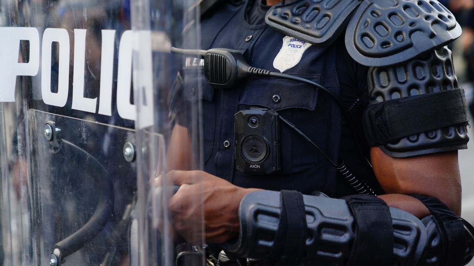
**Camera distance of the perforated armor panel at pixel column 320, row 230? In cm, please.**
101.8 cm

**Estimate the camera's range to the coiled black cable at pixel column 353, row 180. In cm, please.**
116.3 cm

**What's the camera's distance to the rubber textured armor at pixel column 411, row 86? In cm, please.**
107.7 cm

